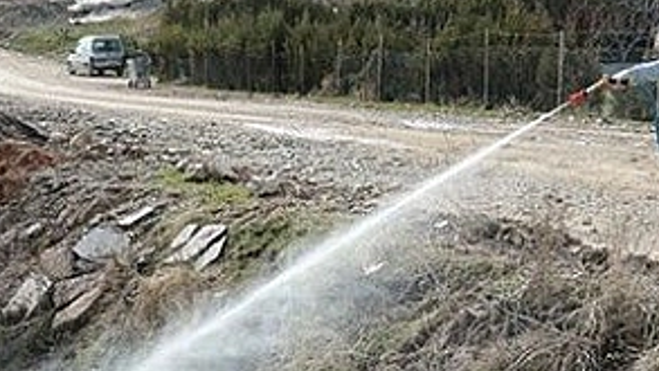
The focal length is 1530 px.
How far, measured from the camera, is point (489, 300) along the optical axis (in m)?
12.1

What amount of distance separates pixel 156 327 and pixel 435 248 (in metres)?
3.45

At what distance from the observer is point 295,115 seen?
2934cm

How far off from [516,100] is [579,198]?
14624 mm

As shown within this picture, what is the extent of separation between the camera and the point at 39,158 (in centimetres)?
2357

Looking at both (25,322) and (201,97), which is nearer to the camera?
(25,322)

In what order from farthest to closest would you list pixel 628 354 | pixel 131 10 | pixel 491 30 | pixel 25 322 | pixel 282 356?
pixel 131 10, pixel 491 30, pixel 25 322, pixel 282 356, pixel 628 354

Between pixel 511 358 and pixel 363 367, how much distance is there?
161 centimetres

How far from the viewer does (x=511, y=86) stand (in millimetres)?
31101

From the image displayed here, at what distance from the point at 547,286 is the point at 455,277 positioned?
117 cm

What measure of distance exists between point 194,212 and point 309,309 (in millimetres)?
4440

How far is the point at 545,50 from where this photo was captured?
30667 mm

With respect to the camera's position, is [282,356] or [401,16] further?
[401,16]

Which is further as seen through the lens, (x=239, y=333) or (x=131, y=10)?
(x=131, y=10)

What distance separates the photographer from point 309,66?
37322 millimetres

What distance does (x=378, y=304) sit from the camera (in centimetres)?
1323

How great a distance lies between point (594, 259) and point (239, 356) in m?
3.38

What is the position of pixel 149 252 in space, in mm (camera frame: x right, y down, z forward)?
(-2089, 781, 17709)

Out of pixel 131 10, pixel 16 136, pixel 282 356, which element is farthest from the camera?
pixel 131 10

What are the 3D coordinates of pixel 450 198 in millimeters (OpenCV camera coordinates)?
(1268, 147, 16309)

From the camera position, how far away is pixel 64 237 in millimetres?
19642

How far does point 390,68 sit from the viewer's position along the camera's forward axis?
33548 mm

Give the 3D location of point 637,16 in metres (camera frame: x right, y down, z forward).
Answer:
(7.46, -4.08, 38.58)
